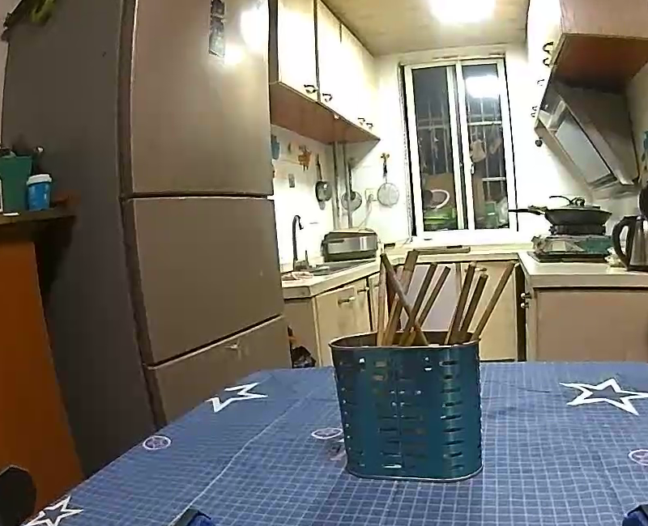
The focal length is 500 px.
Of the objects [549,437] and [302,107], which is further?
[302,107]

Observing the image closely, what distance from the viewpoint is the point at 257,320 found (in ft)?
4.376

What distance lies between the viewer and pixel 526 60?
3.228 meters

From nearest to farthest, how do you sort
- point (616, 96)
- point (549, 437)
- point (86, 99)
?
point (549, 437), point (86, 99), point (616, 96)

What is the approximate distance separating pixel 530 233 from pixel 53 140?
10.147 feet

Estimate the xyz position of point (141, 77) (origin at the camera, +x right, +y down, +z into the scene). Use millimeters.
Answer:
(-398, -408, 972)

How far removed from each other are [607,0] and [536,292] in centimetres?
112.7

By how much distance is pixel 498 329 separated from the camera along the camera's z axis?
2966mm

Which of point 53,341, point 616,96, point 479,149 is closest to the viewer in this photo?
point 53,341

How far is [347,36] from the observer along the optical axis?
2941mm

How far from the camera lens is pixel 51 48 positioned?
3.593 ft

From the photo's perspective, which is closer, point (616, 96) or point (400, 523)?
point (400, 523)

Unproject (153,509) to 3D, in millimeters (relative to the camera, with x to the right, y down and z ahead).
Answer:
(-189, 244, 457)

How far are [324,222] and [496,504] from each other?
123.04 inches

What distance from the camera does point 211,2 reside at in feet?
3.819

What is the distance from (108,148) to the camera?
99.2cm

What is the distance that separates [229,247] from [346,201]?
8.265 feet

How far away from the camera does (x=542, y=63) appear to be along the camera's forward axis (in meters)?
2.078

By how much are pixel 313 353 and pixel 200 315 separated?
2.745 ft

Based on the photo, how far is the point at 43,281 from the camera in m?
1.133

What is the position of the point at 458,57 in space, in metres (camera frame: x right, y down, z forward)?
(0.912, -1.573, 3.415)

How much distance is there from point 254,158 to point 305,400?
0.805 m

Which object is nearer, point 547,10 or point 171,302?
point 171,302
